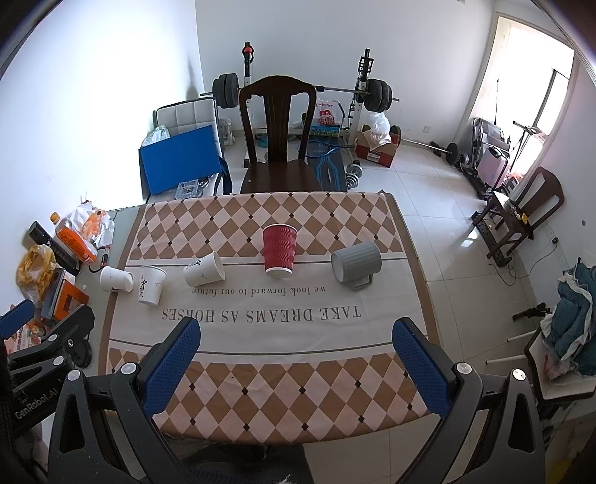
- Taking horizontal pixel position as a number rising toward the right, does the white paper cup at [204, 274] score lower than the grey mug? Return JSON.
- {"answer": "yes"}
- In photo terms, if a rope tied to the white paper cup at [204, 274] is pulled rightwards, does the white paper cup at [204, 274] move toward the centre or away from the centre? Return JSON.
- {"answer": "toward the centre"}
